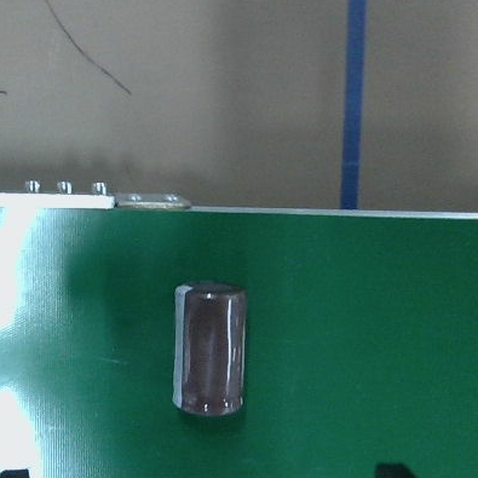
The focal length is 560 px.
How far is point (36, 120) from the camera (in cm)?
29.9
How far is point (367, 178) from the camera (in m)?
0.316
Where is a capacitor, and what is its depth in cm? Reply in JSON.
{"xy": [212, 309], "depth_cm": 23.8}
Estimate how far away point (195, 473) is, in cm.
26.3
